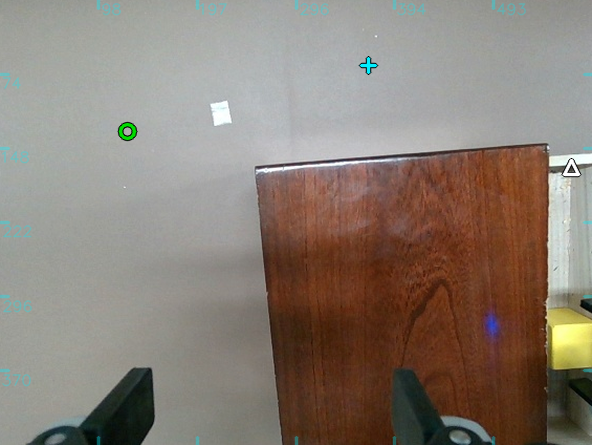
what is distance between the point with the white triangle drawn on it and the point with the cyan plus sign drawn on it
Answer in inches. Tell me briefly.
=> approx 10.7 in
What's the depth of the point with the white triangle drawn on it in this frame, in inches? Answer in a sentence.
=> I'd say 17.1 in.
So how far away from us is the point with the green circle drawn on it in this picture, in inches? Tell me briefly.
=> 21.6 in, roughly.
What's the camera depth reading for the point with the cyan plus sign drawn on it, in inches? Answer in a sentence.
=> I'd estimate 21.2 in.
